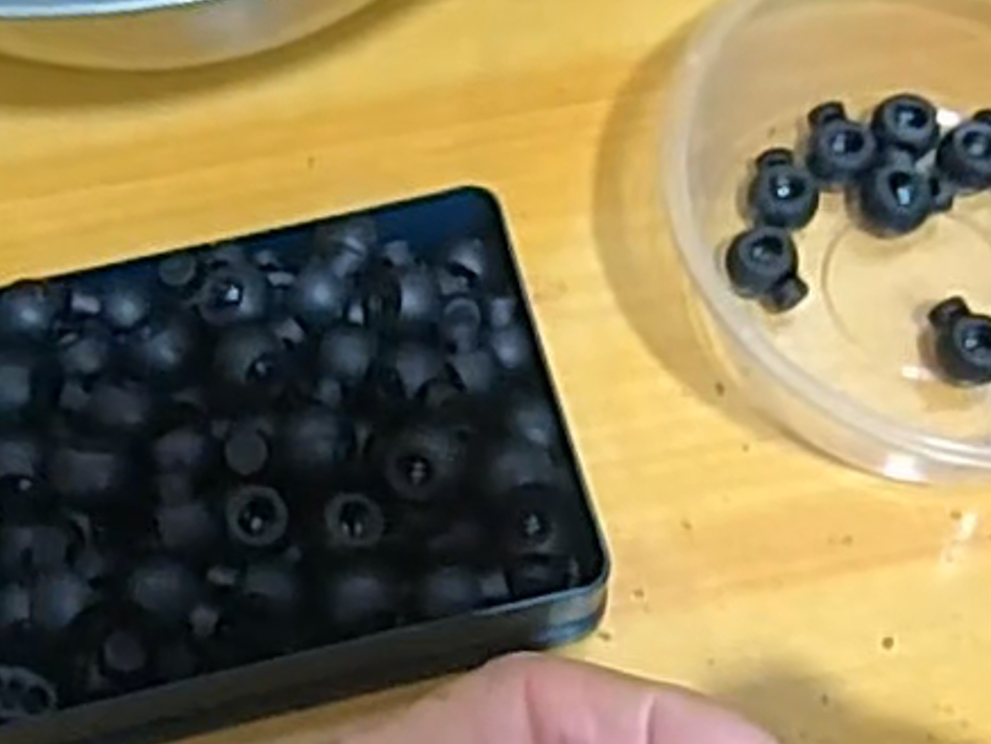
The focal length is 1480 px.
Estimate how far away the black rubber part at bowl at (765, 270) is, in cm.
37.4
